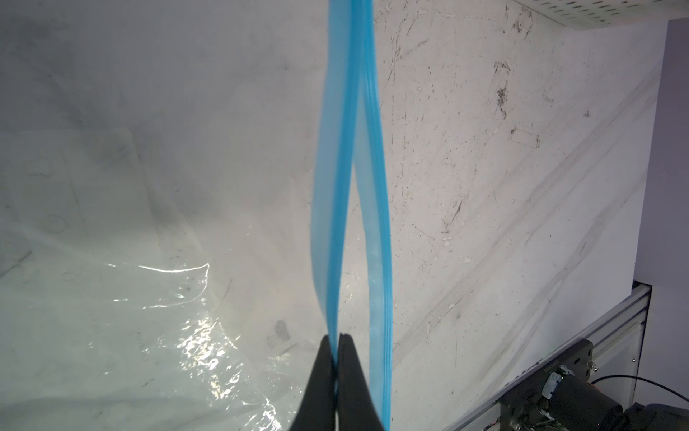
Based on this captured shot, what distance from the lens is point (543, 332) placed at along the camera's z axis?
328 mm

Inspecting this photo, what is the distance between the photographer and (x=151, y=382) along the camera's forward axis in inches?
5.96

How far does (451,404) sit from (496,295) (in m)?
0.125

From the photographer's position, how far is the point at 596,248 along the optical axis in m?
0.352

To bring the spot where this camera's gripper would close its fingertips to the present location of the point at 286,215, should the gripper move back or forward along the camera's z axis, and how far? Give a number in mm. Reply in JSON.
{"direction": "forward", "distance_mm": 75}

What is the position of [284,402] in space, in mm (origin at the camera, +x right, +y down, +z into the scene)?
(-42, 140, 190)

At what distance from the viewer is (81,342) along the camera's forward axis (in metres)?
0.135

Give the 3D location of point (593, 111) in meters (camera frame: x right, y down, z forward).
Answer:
(0.314, -0.115, 0.297)

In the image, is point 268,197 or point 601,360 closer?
point 268,197

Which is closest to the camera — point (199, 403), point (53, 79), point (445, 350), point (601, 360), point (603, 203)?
point (53, 79)

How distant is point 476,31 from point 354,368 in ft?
0.852

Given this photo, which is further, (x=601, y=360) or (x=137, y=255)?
(x=601, y=360)

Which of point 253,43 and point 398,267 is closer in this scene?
point 253,43

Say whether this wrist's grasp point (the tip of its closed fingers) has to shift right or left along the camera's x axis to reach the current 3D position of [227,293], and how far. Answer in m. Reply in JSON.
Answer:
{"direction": "left", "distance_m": 0.073}

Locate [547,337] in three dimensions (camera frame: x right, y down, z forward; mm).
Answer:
(290, 163, 335)

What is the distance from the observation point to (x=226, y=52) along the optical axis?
0.463 ft

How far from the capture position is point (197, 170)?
0.144 metres

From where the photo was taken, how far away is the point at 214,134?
5.71 inches

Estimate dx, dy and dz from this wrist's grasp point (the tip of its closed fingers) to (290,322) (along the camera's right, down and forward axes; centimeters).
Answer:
(-3.6, 2.7, 8.8)

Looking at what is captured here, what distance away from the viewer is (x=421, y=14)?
7.35 inches

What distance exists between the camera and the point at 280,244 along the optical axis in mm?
170

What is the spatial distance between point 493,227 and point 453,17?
0.616 feet

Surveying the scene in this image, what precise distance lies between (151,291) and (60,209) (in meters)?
0.059

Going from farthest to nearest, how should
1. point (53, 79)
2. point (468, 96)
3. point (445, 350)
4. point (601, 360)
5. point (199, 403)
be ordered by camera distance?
point (601, 360)
point (445, 350)
point (468, 96)
point (199, 403)
point (53, 79)

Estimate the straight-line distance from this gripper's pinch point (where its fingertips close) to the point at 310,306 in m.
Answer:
0.096

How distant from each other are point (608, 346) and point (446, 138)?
1.657 feet

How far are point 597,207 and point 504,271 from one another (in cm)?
19.4
